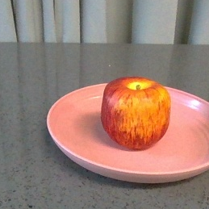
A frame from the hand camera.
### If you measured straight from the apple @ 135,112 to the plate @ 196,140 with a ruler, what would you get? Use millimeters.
93 mm

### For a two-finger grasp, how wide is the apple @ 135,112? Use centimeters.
6.7 cm

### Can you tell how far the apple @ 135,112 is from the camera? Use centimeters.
29.7 cm

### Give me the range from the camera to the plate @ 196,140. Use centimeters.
34.8 cm

